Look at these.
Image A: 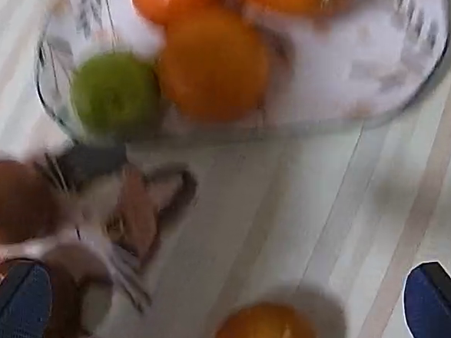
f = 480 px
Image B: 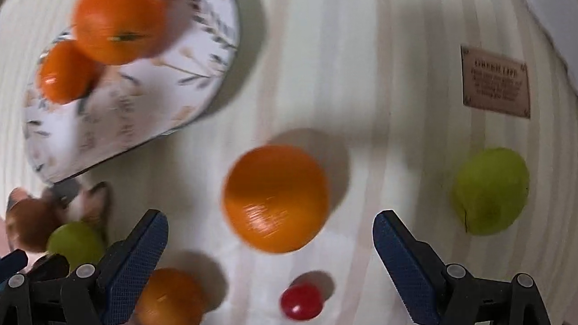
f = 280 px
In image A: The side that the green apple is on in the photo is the left.
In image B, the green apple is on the right.
